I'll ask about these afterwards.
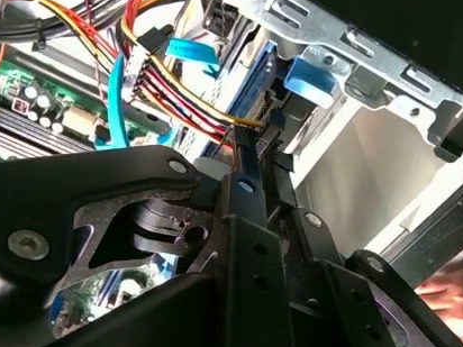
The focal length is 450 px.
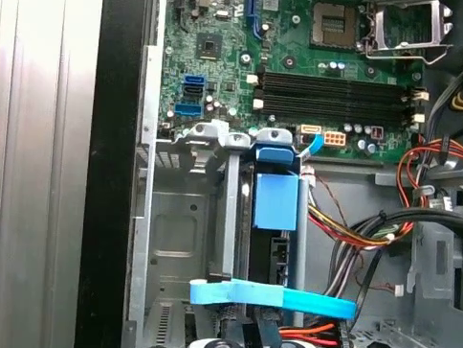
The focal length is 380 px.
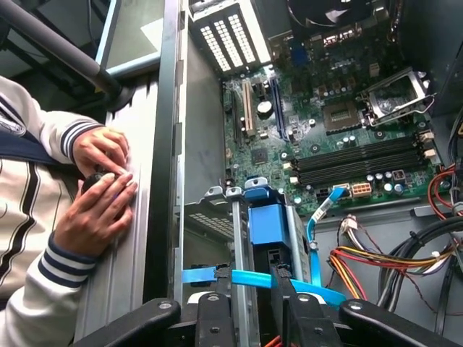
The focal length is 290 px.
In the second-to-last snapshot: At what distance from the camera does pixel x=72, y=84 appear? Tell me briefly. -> 33.1 centimetres from the camera.
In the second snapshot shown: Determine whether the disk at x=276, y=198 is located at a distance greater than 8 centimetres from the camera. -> yes
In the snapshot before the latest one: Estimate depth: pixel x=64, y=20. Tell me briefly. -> 33.4 centimetres, roughly.
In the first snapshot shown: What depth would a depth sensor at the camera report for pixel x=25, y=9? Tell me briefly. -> Pixel x=25, y=9 sits about 29.5 centimetres away.
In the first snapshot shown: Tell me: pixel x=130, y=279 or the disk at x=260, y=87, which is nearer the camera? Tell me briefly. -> I'd say the disk at x=260, y=87.
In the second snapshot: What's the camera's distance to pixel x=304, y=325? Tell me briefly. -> Its depth is about 19.3 centimetres.
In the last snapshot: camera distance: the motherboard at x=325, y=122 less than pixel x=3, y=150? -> yes
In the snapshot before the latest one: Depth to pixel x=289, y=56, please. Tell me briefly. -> Estimated at 33.8 centimetres.
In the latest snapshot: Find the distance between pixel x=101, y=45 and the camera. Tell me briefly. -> 60.5 centimetres or so.
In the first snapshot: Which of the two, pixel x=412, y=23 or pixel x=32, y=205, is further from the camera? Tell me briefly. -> Pixel x=412, y=23 is the more distant one.
